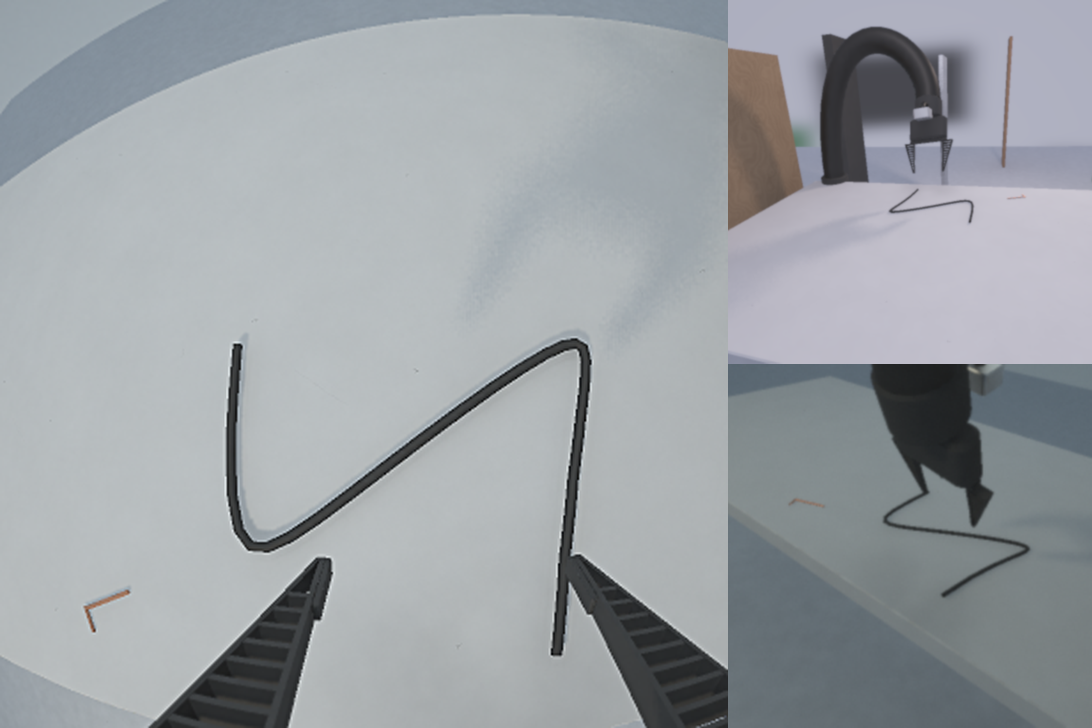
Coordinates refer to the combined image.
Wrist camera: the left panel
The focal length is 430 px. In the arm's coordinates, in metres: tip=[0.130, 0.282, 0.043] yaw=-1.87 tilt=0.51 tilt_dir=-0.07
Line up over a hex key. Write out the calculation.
Hex key: pixel (100, 603)
Going straight down, the gripper lands at: (454, 548)
Error right in the image ≈ -0.223 m
Error up in the image ≈ -0.063 m
Image right, in the arm's axes = (cos(yaw), sin(yaw)) = (cos(-1.87), sin(-1.87)) = (-0.295, -0.956)
Image up, in the arm's axes = (-sin(yaw), cos(yaw)) = (0.956, -0.295)
Move = error right · image right + error up · image up = -0.223 · (-0.295, -0.956) + (-0.063) · (0.956, -0.295) = (0.006, 0.232) m
Goal = tip + move = (0.130, 0.282) + (0.006, 0.232) = (0.136, 0.514) m
Distance to move = √(0.006² + 0.232²) = 0.232 m
Already lined up (within 0.02 m)? 0.232 ≥ 0.02, so no
